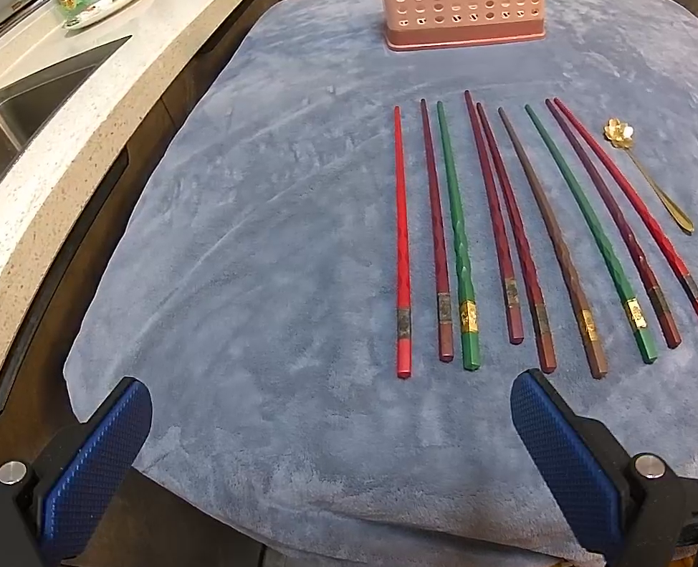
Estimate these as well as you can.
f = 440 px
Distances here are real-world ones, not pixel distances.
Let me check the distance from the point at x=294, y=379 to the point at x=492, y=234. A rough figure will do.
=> Straight line: 15 cm.
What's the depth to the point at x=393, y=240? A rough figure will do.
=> 28 cm or so.
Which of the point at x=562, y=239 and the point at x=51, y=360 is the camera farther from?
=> the point at x=51, y=360
